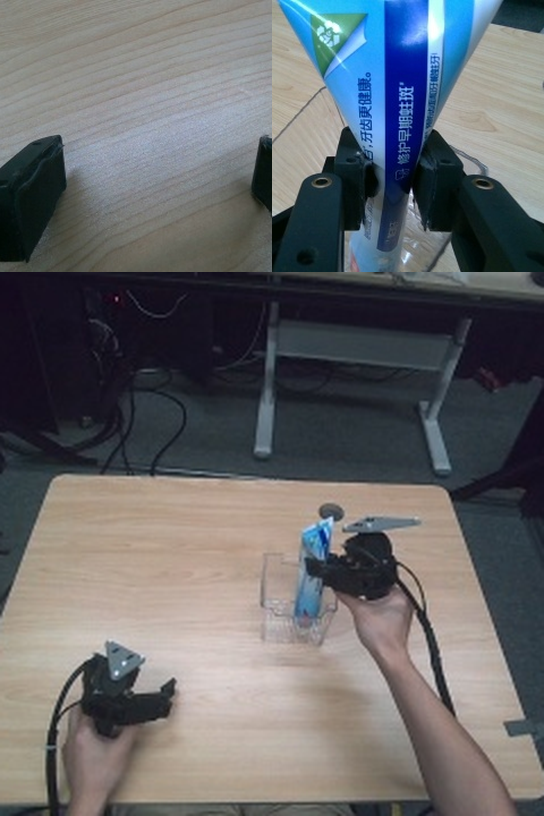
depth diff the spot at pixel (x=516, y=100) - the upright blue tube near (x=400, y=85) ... 22.6 cm
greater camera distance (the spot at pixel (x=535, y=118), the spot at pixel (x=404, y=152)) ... the spot at pixel (x=535, y=118)
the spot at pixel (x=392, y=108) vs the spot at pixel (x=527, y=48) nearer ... the spot at pixel (x=392, y=108)
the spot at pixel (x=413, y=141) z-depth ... 7.5 cm
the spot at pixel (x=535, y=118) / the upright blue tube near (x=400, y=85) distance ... 24.8 cm
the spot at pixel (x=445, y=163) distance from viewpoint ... 7.6 cm
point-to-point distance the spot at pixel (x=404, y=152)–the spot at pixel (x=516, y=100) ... 24.7 cm
